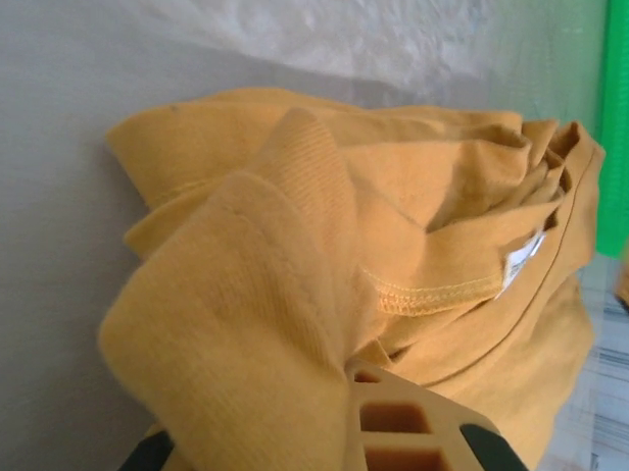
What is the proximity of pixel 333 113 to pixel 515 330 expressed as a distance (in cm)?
11.4

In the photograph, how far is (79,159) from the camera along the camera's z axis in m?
0.07

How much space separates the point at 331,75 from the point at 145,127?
6.5 centimetres

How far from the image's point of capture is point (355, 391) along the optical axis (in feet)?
0.24

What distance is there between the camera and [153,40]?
3.22 inches

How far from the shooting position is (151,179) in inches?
3.09

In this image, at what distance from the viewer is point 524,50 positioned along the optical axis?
24.2 centimetres

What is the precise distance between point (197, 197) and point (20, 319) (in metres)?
0.04

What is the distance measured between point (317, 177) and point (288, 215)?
1.1cm

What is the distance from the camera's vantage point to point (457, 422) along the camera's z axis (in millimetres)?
64

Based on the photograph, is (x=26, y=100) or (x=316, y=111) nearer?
(x=26, y=100)

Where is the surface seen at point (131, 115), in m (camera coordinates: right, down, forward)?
(-0.037, -0.024, 0.080)

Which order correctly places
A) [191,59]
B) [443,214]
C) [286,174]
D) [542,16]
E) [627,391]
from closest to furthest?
1. [286,174]
2. [191,59]
3. [443,214]
4. [542,16]
5. [627,391]

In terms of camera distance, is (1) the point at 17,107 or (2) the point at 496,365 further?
(2) the point at 496,365

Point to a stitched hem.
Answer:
[430, 294]

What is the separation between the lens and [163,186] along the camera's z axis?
79 millimetres

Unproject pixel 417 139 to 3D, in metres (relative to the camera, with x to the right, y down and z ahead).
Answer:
(0.031, -0.029, 0.119)

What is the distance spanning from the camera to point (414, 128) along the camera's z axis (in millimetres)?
123
